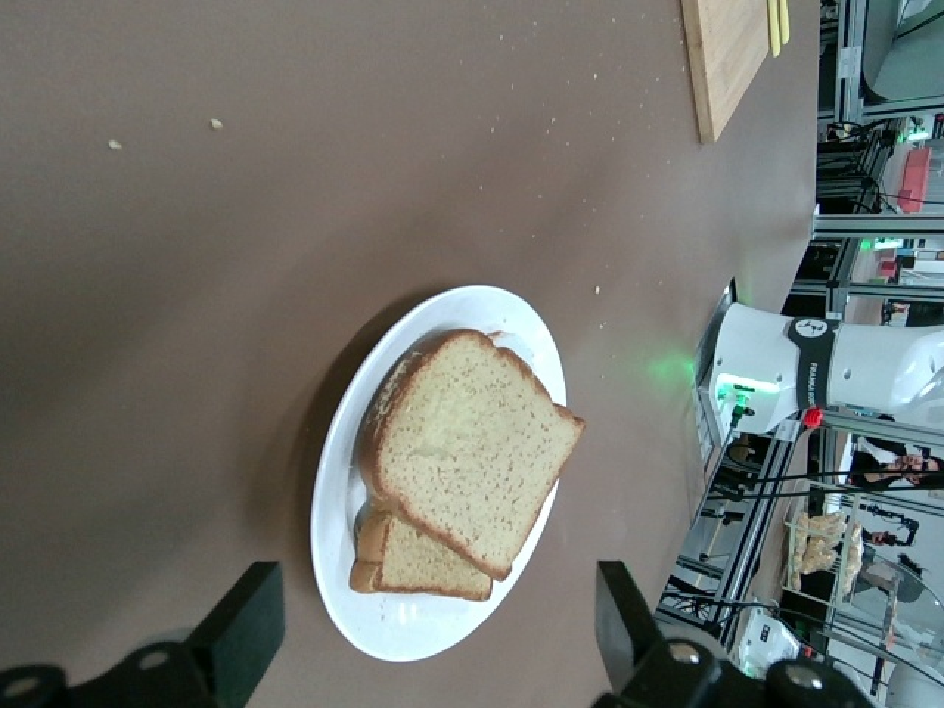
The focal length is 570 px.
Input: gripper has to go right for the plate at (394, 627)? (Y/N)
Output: N.
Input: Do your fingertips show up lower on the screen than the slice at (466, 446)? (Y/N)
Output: Y.
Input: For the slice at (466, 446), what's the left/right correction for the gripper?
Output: About 0.5 cm right, I think.
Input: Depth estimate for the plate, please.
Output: 33.6 cm or so.
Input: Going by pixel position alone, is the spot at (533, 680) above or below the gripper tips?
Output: In the image, the spot at (533, 680) is below the gripper tips.
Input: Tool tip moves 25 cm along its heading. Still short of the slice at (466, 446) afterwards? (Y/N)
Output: N.
